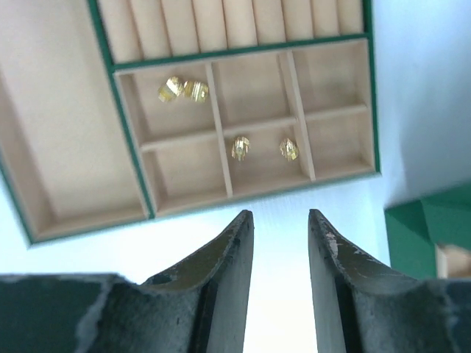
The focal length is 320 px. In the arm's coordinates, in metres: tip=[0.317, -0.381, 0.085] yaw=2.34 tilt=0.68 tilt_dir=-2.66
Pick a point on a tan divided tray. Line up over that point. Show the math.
Tan divided tray: at (48, 140)
Spot straight below the gripper: (259, 185)
Offset right in the picture ~ -0.120 m
Offset up in the picture ~ 0.033 m
Picture right, in the arm's axes = (cos(yaw), sin(yaw)) = (cos(2.34), sin(2.34)) = (-0.696, 0.718)
Picture up, in the arm's axes = (-sin(yaw), cos(yaw)) = (-0.718, -0.696)
Move = offset right * picture right + offset up * picture up = -0.120 * (-0.696, 0.718) + 0.033 * (-0.718, -0.696) = (0.060, -0.109) m
New position = tip + move = (0.317, -0.381) + (0.060, -0.109) = (0.377, -0.490) m
Distance to move = sqrt(0.060**2 + (-0.109)**2) = 0.124 m
Lined up before moving (within 0.02 m)? 0.124 >= 0.02, so no
